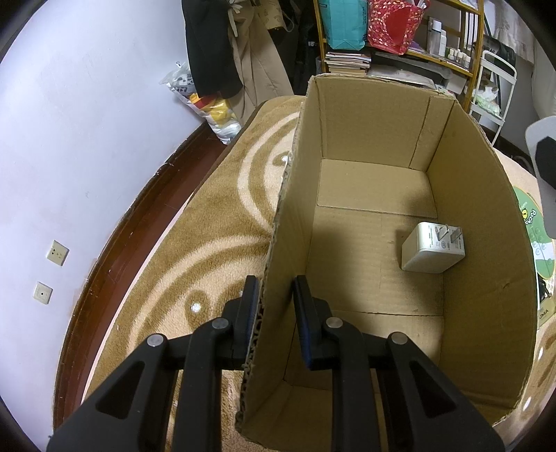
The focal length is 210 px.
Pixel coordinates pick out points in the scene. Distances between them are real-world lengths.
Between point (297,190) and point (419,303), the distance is 14.4 centimeters.
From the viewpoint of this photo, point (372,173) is 21.7 centimeters away.
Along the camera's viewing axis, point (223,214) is 25.6 centimeters out.
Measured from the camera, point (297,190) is 11.5 centimeters away.
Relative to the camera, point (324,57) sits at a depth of 67.2 centimeters.
